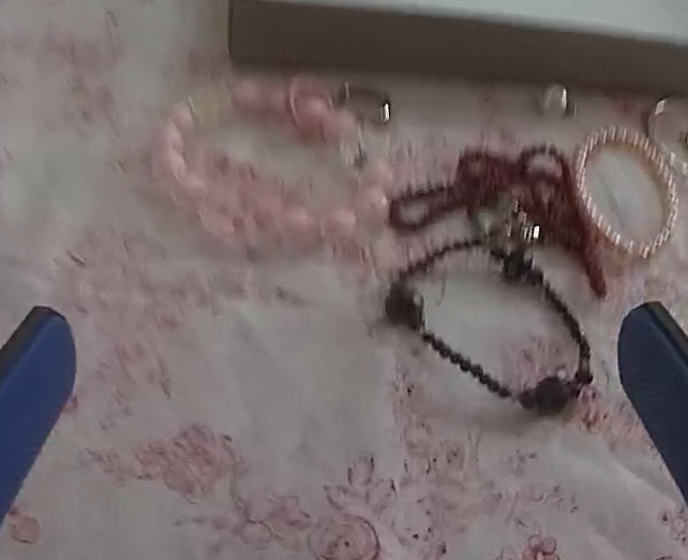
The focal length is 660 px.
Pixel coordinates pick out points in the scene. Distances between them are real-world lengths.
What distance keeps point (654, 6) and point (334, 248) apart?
0.981ft

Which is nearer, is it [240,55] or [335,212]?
[335,212]

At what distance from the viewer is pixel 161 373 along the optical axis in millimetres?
176

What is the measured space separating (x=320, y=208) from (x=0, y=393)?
150 millimetres

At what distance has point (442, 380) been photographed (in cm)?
18.8

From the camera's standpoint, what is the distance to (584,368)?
0.614ft

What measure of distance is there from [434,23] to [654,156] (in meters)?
0.112

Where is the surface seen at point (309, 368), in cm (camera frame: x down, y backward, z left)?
(2.5, -18.5, 1.0)

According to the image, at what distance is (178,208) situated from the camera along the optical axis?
213 mm

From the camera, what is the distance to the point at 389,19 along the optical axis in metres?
0.251

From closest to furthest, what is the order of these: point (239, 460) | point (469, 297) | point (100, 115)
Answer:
point (239, 460) → point (469, 297) → point (100, 115)

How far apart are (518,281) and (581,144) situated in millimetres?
88

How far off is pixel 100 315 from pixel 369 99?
0.468 ft

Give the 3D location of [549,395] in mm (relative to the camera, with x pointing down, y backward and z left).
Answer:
(35, -181, -58)

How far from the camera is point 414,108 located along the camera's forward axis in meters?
0.265

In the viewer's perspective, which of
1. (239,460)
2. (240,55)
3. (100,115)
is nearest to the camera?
(239,460)

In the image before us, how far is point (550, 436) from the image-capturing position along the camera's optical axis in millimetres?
180

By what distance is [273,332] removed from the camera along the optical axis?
0.626 feet

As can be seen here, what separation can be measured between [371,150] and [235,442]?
12.6 cm

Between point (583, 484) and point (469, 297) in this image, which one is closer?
point (583, 484)

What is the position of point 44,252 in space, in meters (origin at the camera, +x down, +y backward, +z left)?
(-0.005, -0.193, 0.094)

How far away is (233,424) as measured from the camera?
171mm

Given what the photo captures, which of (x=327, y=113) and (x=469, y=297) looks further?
(x=327, y=113)
